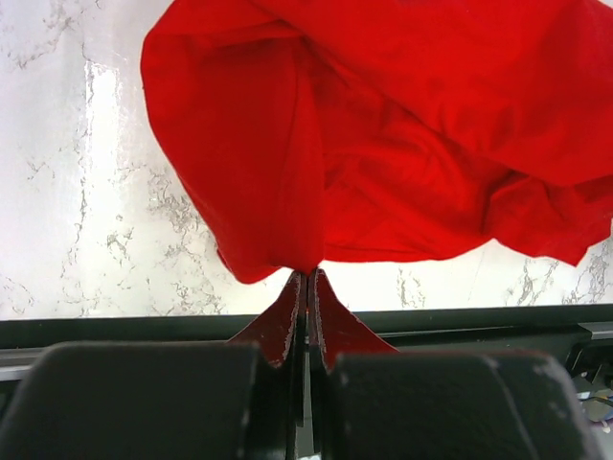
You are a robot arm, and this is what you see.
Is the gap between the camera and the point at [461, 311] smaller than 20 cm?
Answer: nope
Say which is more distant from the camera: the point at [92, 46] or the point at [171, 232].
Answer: point at [171, 232]
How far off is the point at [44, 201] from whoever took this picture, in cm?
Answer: 21.4
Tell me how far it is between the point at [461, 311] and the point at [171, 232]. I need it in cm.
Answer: 27.1
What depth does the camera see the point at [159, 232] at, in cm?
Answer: 24.1
